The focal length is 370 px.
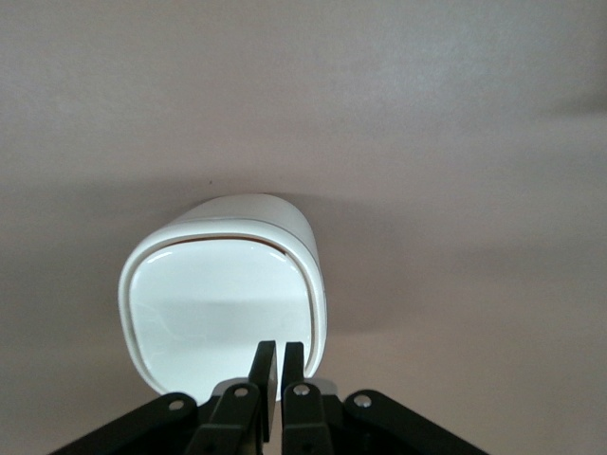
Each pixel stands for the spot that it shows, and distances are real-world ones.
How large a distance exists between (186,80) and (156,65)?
2.6cm

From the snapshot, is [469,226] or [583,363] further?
[583,363]

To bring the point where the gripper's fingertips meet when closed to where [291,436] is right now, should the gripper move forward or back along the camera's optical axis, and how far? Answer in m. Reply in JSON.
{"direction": "back", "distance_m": 0.074}

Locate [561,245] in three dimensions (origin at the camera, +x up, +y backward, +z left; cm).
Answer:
(-1.6, -34.7, -24.3)

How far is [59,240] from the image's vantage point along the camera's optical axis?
345 millimetres

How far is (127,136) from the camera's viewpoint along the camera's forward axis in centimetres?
31.9

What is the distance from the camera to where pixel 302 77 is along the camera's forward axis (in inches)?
12.04

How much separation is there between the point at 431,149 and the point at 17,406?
507mm

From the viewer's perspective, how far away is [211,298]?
213 mm

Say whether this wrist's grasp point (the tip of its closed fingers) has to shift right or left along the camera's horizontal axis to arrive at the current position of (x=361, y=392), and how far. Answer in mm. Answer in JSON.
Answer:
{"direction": "right", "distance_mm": 26}

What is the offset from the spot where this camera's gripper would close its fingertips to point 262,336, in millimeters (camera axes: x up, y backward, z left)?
(-12, -65, 18)

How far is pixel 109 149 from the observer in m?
0.32

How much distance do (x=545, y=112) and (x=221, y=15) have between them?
0.29m

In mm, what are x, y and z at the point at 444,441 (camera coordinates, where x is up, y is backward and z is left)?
(-50, -85, -32)

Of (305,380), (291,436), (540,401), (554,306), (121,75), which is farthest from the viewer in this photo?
(540,401)

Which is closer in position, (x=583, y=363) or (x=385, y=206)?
(x=385, y=206)

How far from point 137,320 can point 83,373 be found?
23.7 cm

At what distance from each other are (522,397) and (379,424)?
1.289 ft

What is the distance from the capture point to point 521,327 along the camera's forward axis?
37.1 cm

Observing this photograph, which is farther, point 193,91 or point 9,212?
point 9,212

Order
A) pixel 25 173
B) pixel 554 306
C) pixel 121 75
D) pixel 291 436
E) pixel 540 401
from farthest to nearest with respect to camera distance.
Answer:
pixel 540 401 > pixel 554 306 > pixel 25 173 > pixel 121 75 > pixel 291 436

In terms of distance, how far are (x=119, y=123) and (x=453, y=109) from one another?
0.952 ft

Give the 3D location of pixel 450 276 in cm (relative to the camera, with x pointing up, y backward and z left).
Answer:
(-4.7, -35.5, -13.9)

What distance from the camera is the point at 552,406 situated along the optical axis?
0.40 metres

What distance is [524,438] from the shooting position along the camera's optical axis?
0.41 metres

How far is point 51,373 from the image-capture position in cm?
38.5

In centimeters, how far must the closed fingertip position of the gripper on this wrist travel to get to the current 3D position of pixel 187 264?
8.5
